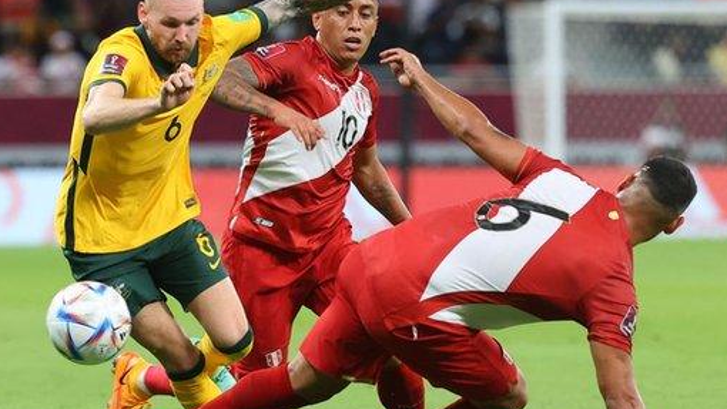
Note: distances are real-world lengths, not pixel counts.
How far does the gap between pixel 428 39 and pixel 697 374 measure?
22.5 m

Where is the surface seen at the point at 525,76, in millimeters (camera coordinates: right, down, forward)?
(1924, -1525, 41237)

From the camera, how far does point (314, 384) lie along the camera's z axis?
1460 cm

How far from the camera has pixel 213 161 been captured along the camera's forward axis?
131 ft

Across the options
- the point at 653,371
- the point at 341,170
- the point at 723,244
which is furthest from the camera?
the point at 723,244

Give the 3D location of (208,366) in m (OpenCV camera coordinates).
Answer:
(-0.75, 0.79, 16.80)

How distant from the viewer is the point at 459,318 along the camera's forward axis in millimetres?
14022

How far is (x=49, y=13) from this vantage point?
1779 inches

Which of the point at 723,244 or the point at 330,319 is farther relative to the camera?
the point at 723,244

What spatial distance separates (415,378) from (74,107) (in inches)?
894

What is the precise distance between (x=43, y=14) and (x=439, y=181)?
306 inches

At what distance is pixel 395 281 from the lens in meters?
14.0

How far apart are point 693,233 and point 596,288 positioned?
88.9 feet

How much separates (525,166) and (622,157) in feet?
90.8

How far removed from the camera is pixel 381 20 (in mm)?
43495

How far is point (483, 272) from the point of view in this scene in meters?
13.7

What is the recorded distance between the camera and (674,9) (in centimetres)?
4063

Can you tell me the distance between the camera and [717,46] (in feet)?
143

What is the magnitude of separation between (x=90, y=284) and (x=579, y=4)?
25.6 metres

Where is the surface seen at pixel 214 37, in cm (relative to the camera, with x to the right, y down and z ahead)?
(-70, -79, 1639)

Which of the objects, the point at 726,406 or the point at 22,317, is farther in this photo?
the point at 22,317

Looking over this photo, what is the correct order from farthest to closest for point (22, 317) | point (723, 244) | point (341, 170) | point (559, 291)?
1. point (723, 244)
2. point (22, 317)
3. point (341, 170)
4. point (559, 291)

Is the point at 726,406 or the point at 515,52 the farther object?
the point at 515,52
